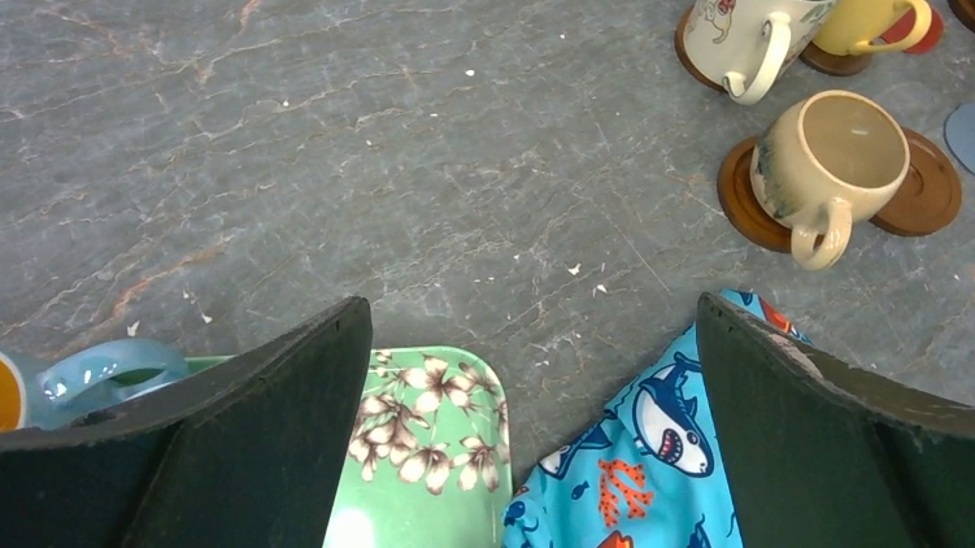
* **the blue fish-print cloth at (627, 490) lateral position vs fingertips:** 5.9 cm to the right
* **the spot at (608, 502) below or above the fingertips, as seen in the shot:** below
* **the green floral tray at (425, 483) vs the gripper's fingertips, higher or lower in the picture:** lower
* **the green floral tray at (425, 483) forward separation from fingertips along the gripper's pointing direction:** 2.7 cm
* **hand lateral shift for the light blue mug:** 23.2 cm to the left
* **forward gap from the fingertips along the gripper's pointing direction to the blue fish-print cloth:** 2.1 cm
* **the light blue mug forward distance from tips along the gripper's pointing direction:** 3.0 cm
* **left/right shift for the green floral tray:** 7.1 cm to the left
